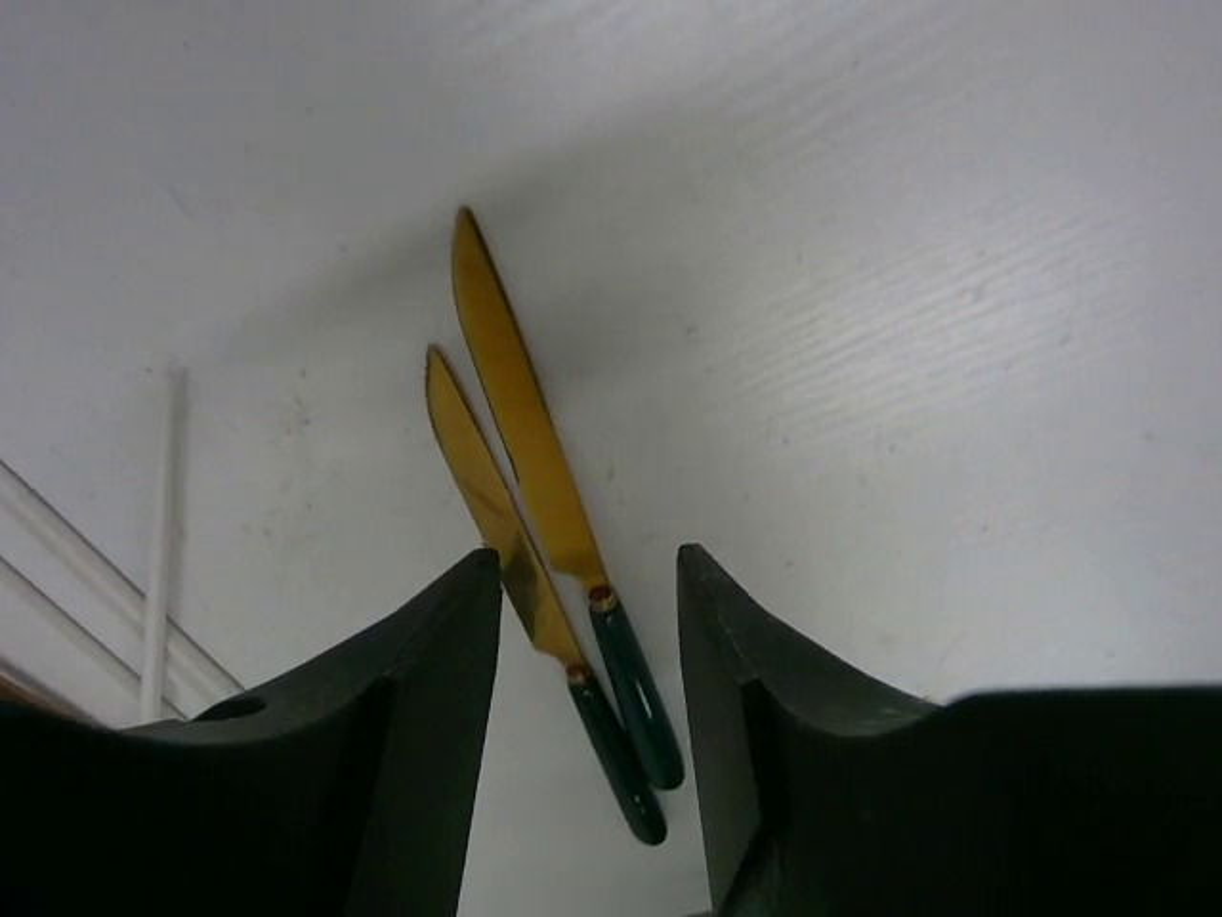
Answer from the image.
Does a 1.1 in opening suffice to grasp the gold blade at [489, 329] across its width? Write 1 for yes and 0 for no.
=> 1
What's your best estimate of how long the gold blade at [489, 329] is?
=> About 4 in
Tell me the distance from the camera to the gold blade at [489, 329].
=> About 7 in
